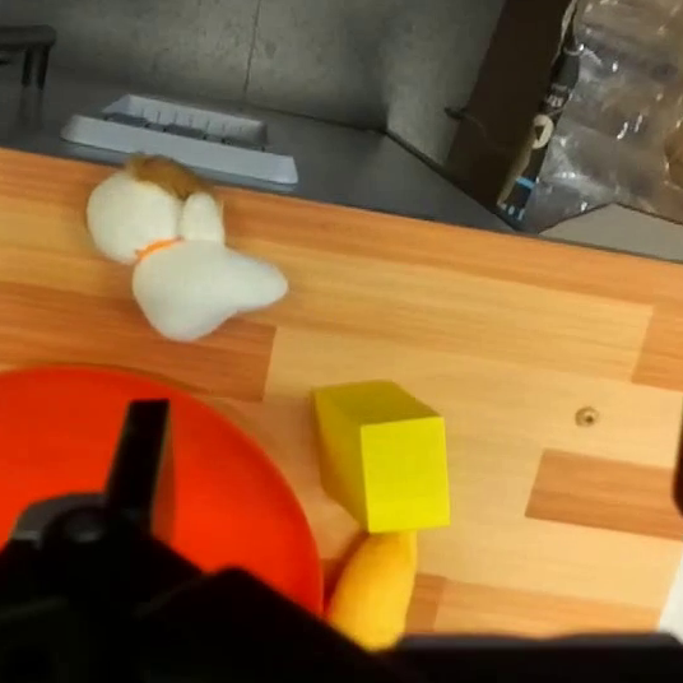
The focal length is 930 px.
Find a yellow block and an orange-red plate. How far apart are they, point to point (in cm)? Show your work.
Yellow block: pixel (382, 436), depth ≈ 31.0 cm
Orange-red plate: pixel (3, 445), depth ≈ 34.7 cm
Offset across the image ≈ 13.7 cm
Depth offset = 34.7 − 31.0 = 3.7 cm
Distance = √(offset across the image² + depth offset²) = √(13.7² + 3.7²) = 14.2 cm
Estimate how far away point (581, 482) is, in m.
0.361
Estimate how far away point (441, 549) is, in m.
0.368
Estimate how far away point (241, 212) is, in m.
0.328
